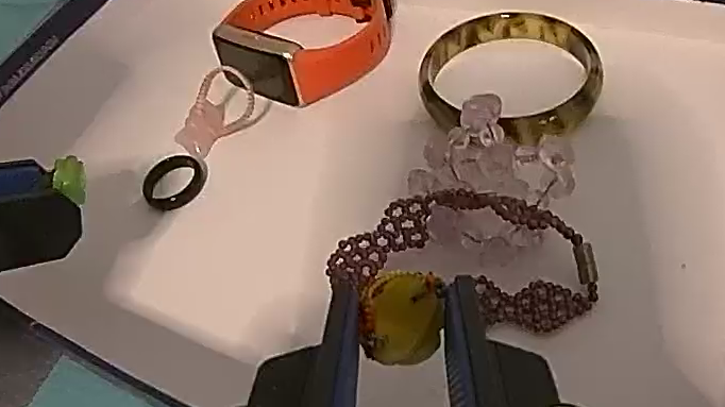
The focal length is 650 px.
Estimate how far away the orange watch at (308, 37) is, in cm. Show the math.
Physical span ≈ 6.5 cm
Edges: (220, 60), (391, 17)
Apparent span = √((391 - 220)² + (60 - 17)²) = 176 px
Distance from the camera = focal length × physical span / apparent span = 650 × 6.5 / 176 = 24.0 cm
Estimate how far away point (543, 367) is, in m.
0.096
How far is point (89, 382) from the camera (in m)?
0.166
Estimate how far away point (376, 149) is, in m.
0.210
